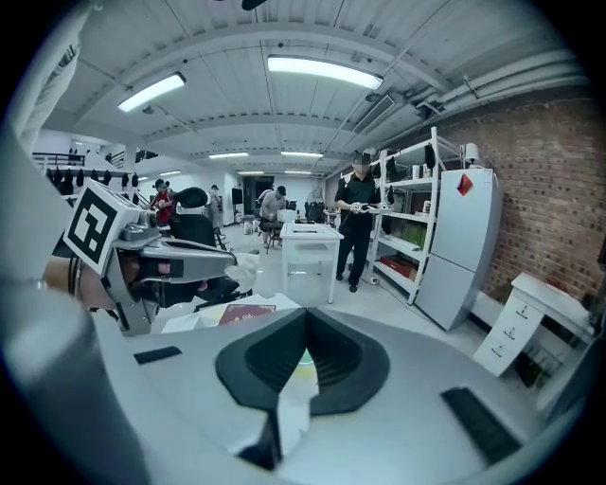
Q: From where this photo was taken, how far away is the booklet at 247,314?
A: approximately 0.4 metres
Q: When you look at this photo, can you tell me which of the two, pixel 358,263 or pixel 283,141, is positioned farther away from the camera that took it?
A: pixel 283,141
Q: depth of pixel 326,146
A: approximately 3.9 metres
Q: pixel 429,245 vs pixel 267,145, which is further away
A: pixel 267,145
Q: Tell me the distance from the viewpoint to pixel 294,174.
A: approximately 4.9 metres
Q: Find the distance between pixel 204,179 and the camera.
A: approximately 4.5 metres
Q: Distance of pixel 204,179 relative to the booklet at 247,314?
A: approximately 6.0 metres
